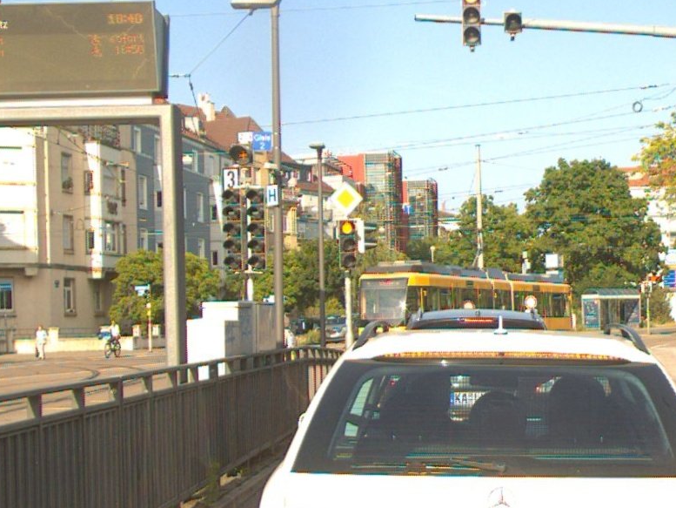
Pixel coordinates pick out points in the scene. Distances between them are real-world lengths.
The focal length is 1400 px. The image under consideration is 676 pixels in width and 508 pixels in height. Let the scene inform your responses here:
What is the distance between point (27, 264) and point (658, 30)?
61.9 m

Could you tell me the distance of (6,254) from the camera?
7806 centimetres

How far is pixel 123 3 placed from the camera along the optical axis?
10113 mm

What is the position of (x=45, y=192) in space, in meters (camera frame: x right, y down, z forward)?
(-15.82, -3.17, 79.94)

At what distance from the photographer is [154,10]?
10043mm

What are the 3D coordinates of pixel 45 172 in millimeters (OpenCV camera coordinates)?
(-15844, -4147, 80045)

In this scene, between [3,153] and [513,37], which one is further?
[3,153]

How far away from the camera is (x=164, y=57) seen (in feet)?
34.2

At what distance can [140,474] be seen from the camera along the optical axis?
27.3ft

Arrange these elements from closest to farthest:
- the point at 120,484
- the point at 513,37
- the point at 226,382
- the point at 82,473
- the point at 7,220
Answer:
the point at 82,473 < the point at 120,484 < the point at 226,382 < the point at 513,37 < the point at 7,220

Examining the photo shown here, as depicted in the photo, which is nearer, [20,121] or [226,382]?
[20,121]

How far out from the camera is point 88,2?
10.1m

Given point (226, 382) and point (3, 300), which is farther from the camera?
point (3, 300)

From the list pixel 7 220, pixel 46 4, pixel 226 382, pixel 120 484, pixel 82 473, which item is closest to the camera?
pixel 82 473

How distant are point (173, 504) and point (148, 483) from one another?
2.13ft

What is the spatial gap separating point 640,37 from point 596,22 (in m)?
0.79

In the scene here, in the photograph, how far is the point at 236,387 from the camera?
38.1 ft

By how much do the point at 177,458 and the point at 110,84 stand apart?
103 inches

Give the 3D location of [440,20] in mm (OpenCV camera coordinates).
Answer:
(1517, -3249, 20734)

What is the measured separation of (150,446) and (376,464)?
171 inches

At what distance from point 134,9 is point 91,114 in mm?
759

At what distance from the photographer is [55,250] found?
80.5m

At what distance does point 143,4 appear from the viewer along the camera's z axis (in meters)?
10.1
